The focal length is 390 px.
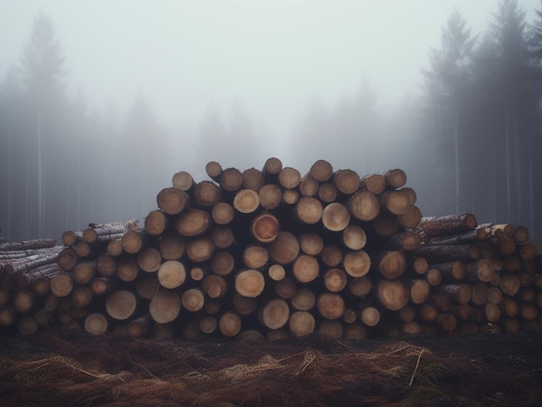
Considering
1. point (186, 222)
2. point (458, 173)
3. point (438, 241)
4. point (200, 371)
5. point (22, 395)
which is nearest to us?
point (22, 395)

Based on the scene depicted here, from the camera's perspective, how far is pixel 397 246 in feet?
17.3

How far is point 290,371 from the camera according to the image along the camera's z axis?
3.41 metres

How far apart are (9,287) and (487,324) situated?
21.5ft

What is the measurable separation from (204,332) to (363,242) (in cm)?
241

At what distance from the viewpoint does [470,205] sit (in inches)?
1000

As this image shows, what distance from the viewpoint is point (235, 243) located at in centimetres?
547

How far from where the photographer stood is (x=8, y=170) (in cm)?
2715

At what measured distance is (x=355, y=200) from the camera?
16.4 feet

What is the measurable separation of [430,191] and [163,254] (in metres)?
30.6

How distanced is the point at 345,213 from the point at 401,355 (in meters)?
1.81

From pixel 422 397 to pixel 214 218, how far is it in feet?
10.4

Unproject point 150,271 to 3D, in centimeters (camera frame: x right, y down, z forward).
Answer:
(-160, 90, 510)

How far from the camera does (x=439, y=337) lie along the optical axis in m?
5.21

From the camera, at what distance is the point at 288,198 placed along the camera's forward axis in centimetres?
516

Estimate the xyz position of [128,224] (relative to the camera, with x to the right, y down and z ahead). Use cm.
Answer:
(-276, 41, 743)

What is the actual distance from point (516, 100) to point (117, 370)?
2422cm

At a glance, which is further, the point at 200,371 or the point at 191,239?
the point at 191,239

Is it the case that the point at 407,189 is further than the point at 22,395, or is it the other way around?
the point at 407,189

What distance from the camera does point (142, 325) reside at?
5.04m

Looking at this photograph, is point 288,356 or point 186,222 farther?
point 186,222

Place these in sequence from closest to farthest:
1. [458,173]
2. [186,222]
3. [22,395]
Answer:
1. [22,395]
2. [186,222]
3. [458,173]

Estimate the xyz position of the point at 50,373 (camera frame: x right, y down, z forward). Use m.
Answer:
(-1.97, 1.51, 3.41)
